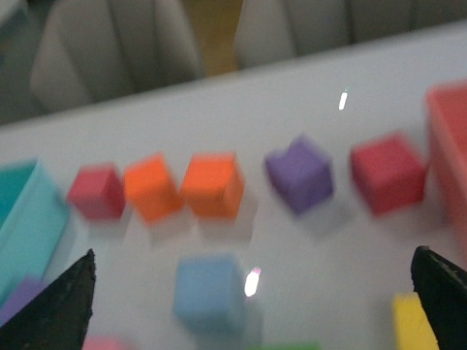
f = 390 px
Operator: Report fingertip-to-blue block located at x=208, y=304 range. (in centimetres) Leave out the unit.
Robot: 28.3
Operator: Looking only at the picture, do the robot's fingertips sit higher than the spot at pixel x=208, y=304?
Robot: yes
